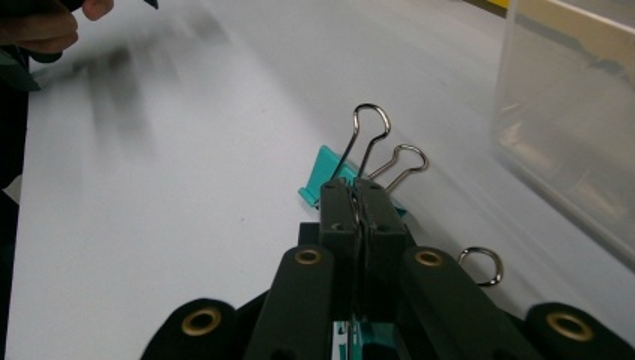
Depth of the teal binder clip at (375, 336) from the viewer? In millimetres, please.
roughly 77 mm

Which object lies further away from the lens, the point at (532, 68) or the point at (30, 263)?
the point at (30, 263)

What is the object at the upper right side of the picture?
A clear plastic container.

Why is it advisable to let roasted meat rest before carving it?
Resting helps the meat retain its juices when it is carved.

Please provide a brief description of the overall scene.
A black gripper extends over a white surface toward a teal binder clip with metal wire handles. A clear plastic container stands to the right, and part of a person's hand is visible at the upper left.

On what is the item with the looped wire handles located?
On a white tabletop.

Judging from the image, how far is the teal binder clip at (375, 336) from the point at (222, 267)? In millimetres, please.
roughly 93 mm

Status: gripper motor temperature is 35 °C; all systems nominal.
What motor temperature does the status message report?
35 °C.

